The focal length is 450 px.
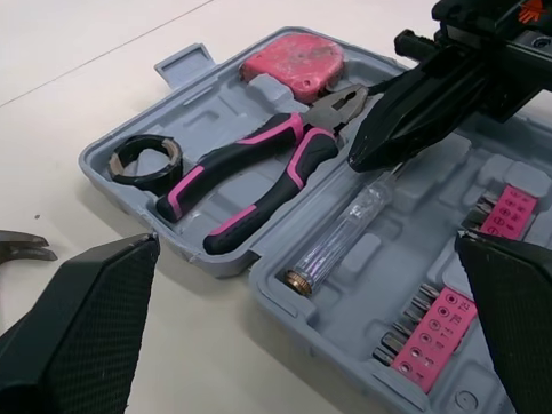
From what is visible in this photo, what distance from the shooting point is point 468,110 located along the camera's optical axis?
8.45 inches

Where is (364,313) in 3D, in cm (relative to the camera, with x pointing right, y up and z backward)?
(3.7, -4.6, -19.2)

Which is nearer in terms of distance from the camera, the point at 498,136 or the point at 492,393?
the point at 492,393

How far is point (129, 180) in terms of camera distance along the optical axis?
0.244 meters

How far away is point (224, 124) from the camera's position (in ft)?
0.928

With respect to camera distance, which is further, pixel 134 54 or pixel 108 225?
pixel 134 54

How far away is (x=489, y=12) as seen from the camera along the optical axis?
194 millimetres

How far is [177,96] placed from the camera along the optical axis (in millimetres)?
289

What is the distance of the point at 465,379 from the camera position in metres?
0.172

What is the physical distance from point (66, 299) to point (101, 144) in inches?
8.32

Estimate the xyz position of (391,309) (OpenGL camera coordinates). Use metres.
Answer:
(0.050, -0.044, -0.195)

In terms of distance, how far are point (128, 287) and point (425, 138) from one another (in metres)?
0.173

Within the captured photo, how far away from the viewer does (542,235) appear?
21.2 centimetres

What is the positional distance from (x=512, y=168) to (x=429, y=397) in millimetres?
138

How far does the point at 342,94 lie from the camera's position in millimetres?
290

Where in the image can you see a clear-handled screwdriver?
(350, 230)

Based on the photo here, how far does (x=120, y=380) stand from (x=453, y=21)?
202 mm

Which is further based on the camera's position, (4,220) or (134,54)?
(134,54)
